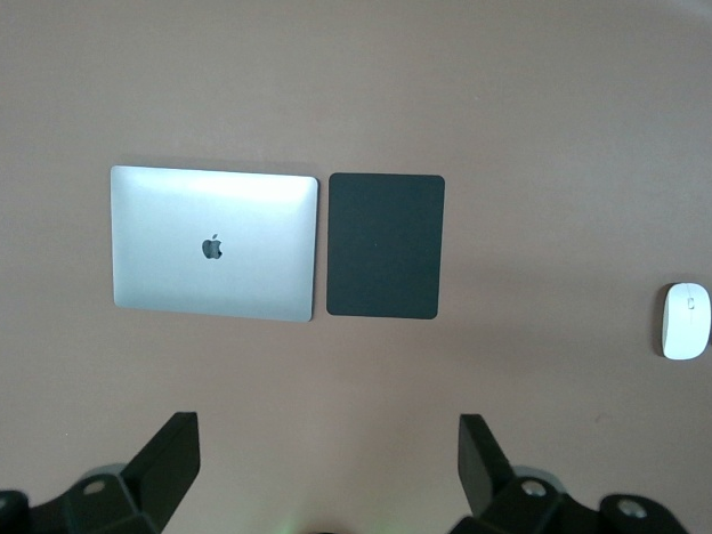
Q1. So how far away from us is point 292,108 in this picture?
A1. 24.4 inches

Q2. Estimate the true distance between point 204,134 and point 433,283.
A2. 15.4 inches

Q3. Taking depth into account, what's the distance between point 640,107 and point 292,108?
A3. 18.8 inches

